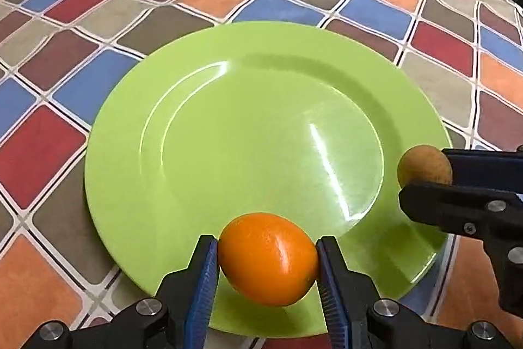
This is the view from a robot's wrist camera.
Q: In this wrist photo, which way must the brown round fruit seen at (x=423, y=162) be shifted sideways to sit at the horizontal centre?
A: Left
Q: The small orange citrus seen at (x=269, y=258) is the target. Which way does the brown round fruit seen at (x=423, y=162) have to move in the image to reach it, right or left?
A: Left
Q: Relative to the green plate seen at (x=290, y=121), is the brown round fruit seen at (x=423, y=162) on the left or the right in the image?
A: Right
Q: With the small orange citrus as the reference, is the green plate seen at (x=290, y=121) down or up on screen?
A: Up
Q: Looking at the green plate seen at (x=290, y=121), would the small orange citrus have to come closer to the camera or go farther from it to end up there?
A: Farther
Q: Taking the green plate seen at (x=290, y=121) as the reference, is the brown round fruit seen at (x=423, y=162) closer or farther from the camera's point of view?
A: Closer
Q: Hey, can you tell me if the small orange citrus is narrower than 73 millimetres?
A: Yes
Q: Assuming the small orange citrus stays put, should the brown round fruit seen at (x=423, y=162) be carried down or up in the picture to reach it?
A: Down
